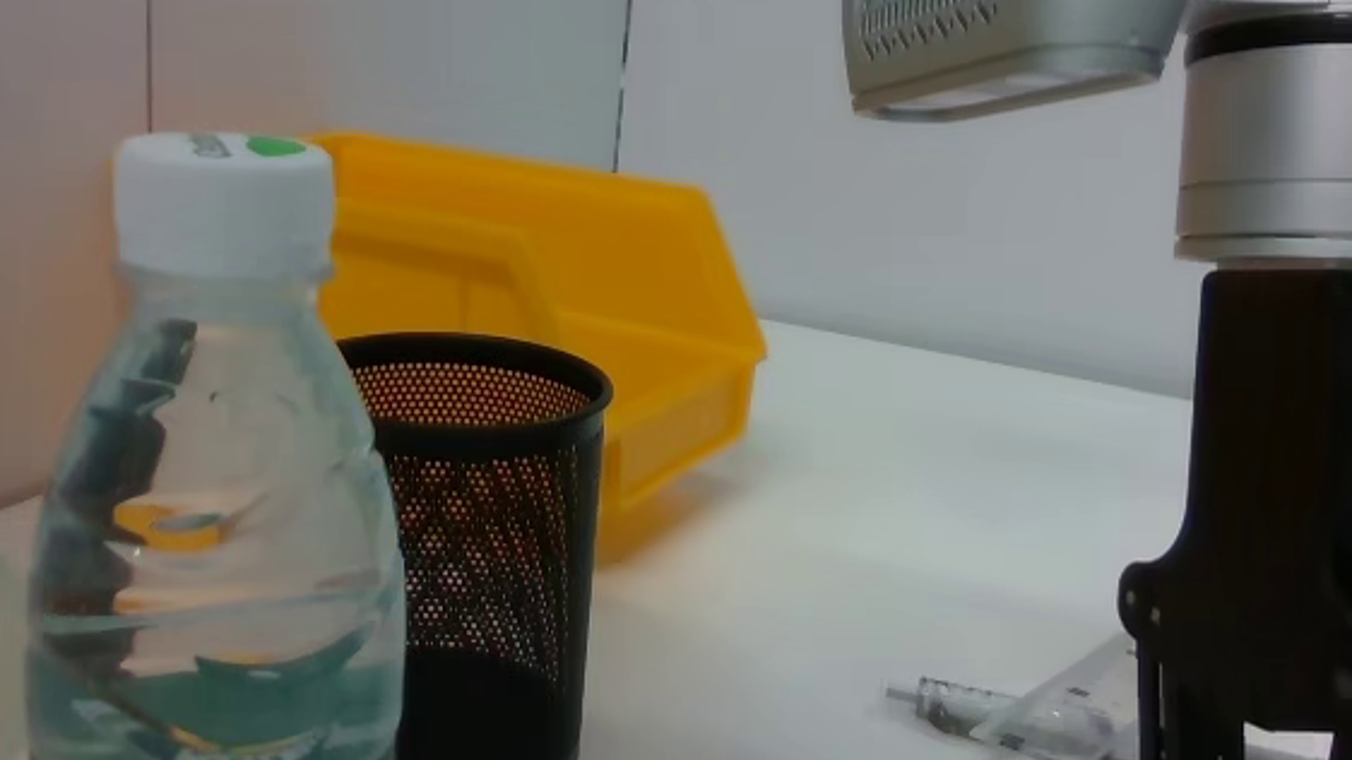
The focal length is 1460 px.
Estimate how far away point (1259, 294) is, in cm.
28.6
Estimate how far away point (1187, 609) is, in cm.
30.2
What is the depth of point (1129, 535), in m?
0.59
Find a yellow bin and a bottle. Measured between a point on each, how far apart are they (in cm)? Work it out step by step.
Yellow bin: at (612, 268), depth ≈ 60.1 cm
Bottle: at (215, 652), depth ≈ 21.2 cm
Offset across the image ≈ 10.6 cm
Depth offset = 60.1 - 21.2 = 38.9 cm
Distance = √(offset across the image² + depth offset²) = √(10.6² + 38.9²) = 40.3 cm
